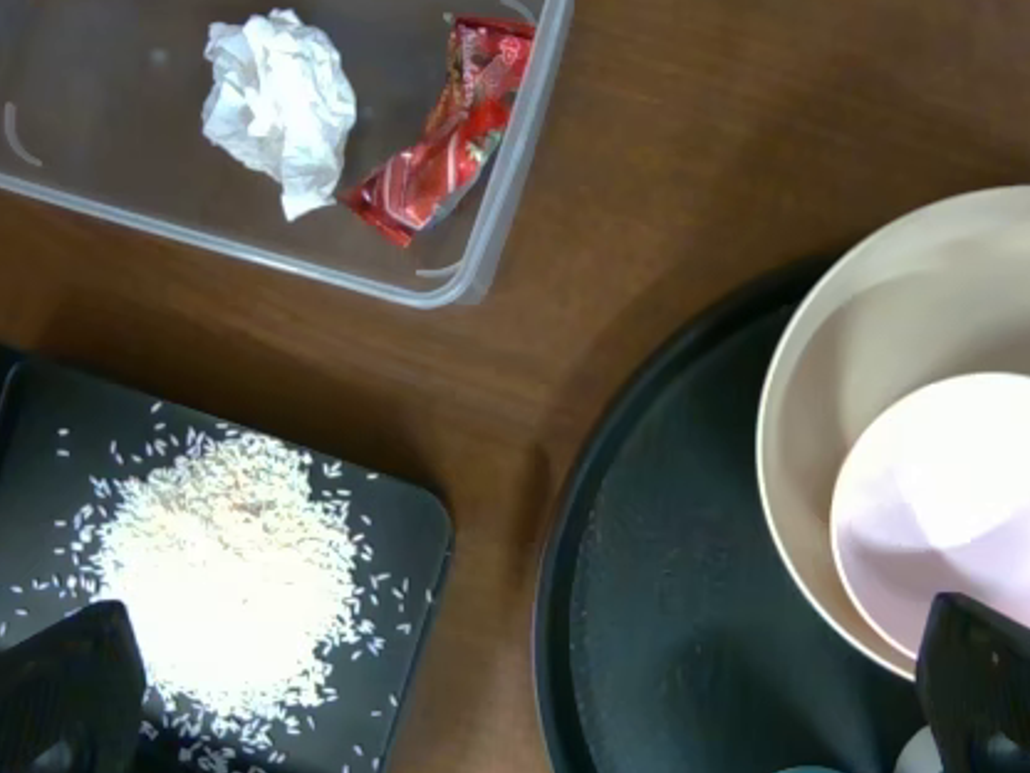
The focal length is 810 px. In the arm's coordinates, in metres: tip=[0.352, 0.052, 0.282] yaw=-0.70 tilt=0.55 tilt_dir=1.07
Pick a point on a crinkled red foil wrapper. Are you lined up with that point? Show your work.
Crinkled red foil wrapper: pixel (404, 196)
Going straight down, the gripper lands at: (604, 479)
Offset right in the image ≈ -0.092 m
Offset up in the image ≈ 0.128 m
Image right, in the arm's axes = (cos(yaw), sin(yaw)) = (cos(-0.70), sin(-0.70)) = (0.765, -0.644)
Image up, in the arm's axes = (-sin(yaw), cos(yaw)) = (0.644, 0.765)
Move = offset right * image right + offset up * image up = -0.092 * (0.765, -0.644) + 0.128 * (0.644, 0.765) = (0.012, 0.157) m
Goal = tip + move = (0.352, 0.052) + (0.012, 0.157) = (0.364, 0.209) m
Length of the move = sqrt(0.012^2 + 0.157^2) = 0.157 m
Lined up (within 0.02 m)? 0.157 >= 0.02, so no
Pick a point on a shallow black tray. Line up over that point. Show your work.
Shallow black tray: pixel (709, 690)
Going straight down, the gripper lands at: (604, 479)
Offset right in the image ≈ 0.049 m
Offset up in the image ≈ -0.096 m
Image right, in the arm's axes = (cos(yaw), sin(yaw)) = (cos(-0.70), sin(-0.70)) = (0.765, -0.644)
Image up, in the arm's axes = (-sin(yaw), cos(yaw)) = (0.644, 0.765)
Move = offset right * image right + offset up * image up = 0.049 * (0.765, -0.644) + (-0.096) * (0.644, 0.765) = (-0.024, -0.105) m
Goal = tip + move = (0.352, 0.052) + (-0.024, -0.105) = (0.328, -0.053) m
Length of the move = sqrt((-0.024)^2 + (-0.105)^2) = 0.108 m
Already lined up (within 0.02 m)? 0.108 >= 0.02, so no
